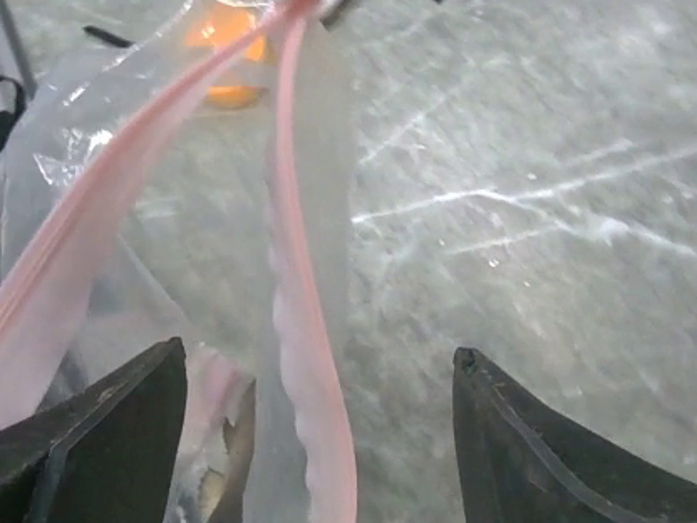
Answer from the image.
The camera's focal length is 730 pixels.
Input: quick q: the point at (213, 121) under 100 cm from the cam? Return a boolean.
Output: True
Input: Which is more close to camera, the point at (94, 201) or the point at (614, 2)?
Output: point at (94, 201)
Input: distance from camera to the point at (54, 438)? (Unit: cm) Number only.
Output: 9.3
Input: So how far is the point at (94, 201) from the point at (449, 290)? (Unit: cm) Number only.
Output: 28.1
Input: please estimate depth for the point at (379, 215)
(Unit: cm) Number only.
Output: 40.1
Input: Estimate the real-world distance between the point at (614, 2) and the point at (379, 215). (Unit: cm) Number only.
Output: 16.8
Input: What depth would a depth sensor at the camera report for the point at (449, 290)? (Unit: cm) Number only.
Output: 38.2
